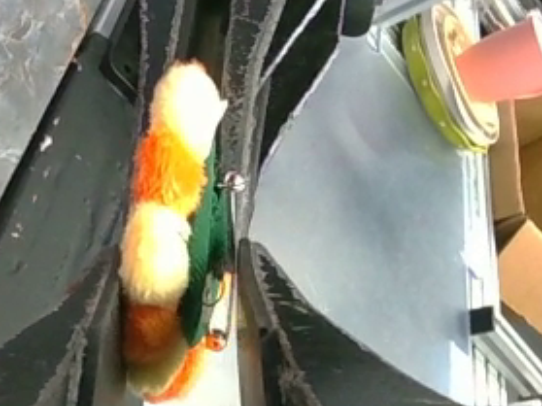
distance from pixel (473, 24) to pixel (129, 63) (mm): 859
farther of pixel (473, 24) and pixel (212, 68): pixel (473, 24)
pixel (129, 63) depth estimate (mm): 464
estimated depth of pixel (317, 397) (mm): 76
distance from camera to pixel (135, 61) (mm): 470
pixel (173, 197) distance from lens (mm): 129
